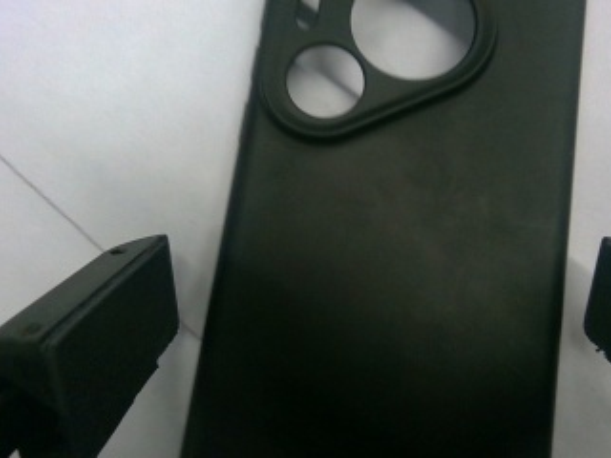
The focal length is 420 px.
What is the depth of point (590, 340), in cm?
8.3
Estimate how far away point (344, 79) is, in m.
0.107
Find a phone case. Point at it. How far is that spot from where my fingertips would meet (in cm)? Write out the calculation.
Where the fingertips would meet: at (374, 252), depth ≈ 11.2 cm
Phone case: at (405, 258), depth ≈ 9.0 cm
Forward = object depth − fingertip depth = 9.0 − 11.2 = -2.2 cm
Right of the fingertips ≈ 0.5 cm
Down from the fingertips ≈ 0.0 cm
Distance = √(forward² + right² + down²) = √((-2.2)² + 0.5² + 0.0²) = 2.3 cm
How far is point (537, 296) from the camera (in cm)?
8.9
